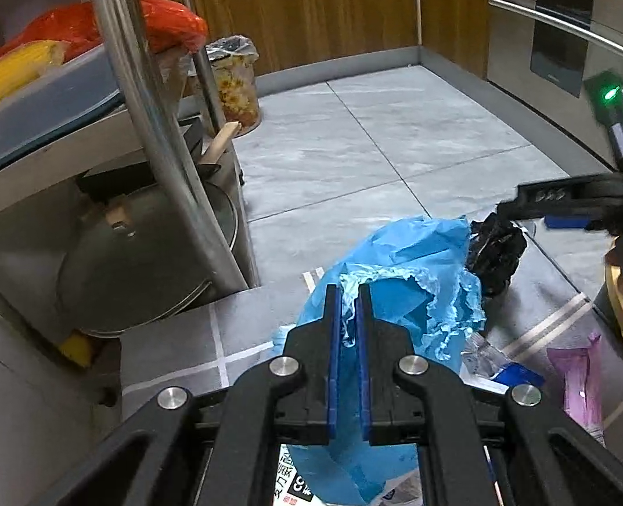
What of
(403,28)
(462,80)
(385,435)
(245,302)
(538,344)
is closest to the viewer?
(385,435)

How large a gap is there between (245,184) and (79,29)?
2.272ft

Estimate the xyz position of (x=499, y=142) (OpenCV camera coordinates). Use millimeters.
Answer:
(551, -317, 910)

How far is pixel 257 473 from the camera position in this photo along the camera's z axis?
0.053m

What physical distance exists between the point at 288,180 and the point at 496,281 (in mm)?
701

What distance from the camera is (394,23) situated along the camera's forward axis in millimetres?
1221

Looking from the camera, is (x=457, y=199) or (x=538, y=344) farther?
(x=457, y=199)

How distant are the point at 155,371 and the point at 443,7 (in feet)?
4.530

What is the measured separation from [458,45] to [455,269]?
125.8 centimetres

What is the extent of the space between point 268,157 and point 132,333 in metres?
0.752

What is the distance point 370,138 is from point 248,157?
0.376 metres

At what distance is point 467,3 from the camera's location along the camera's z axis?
87.6 centimetres

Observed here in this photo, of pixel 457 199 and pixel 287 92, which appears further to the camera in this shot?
pixel 287 92

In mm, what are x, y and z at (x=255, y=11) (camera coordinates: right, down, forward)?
(-228, -875, 1089)

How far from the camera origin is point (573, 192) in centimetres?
17.0

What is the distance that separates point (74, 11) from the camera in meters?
0.285

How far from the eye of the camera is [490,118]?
39.73 inches

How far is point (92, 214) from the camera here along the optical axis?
651mm

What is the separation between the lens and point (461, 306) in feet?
0.448

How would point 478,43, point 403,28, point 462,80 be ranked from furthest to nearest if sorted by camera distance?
point 403,28, point 462,80, point 478,43

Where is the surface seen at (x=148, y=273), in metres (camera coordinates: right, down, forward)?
(-0.225, 0.033, 0.460)

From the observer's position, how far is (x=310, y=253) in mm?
751

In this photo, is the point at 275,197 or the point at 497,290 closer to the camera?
the point at 497,290
